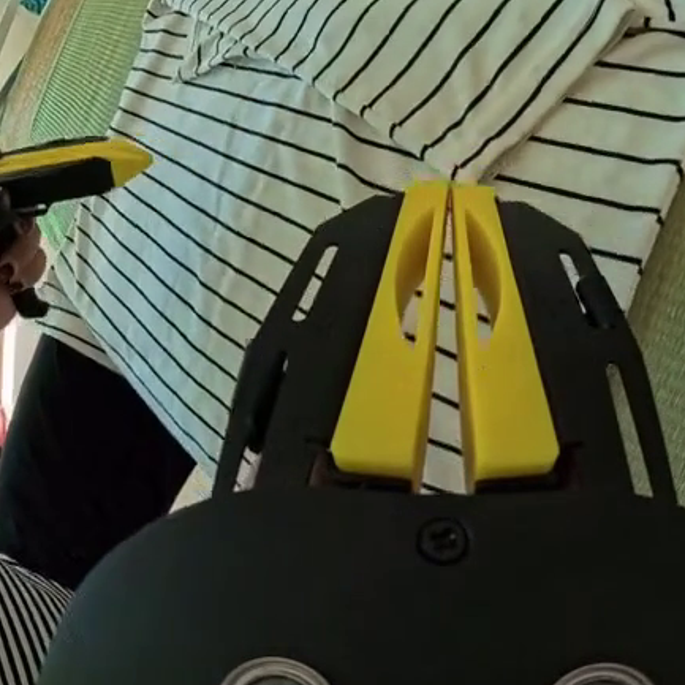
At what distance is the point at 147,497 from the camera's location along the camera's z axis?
1.614 feet

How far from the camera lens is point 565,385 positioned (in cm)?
6.8

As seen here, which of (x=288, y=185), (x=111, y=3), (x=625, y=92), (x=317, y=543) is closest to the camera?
(x=317, y=543)

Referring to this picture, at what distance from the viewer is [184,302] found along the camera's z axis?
34.6 centimetres

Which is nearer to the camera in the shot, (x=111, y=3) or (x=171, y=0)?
(x=171, y=0)

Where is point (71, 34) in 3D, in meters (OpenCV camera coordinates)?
(-0.505, -0.465, 0.573)

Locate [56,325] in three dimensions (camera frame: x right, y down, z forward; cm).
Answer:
(-31.7, 0.3, 45.5)

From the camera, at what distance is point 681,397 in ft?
0.525

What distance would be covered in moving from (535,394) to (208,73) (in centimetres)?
38.6

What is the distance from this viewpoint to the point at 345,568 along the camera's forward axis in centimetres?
5.4

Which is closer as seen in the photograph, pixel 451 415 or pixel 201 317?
pixel 451 415

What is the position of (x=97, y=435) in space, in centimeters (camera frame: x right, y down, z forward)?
(-25.5, 11.0, 44.5)

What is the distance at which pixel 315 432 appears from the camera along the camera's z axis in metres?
0.071

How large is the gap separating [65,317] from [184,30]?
12.85 inches

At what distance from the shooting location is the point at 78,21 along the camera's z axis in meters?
0.564

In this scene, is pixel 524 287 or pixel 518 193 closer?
pixel 524 287

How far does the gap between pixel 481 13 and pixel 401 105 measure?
6.9 centimetres

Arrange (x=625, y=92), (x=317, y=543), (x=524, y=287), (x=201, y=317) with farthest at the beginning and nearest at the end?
(x=201, y=317) → (x=625, y=92) → (x=524, y=287) → (x=317, y=543)

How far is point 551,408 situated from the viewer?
0.220 feet

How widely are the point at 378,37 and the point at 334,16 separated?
4.4cm

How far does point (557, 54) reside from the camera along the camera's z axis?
0.530ft

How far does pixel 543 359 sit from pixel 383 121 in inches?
7.87

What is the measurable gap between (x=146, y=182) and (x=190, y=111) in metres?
0.082
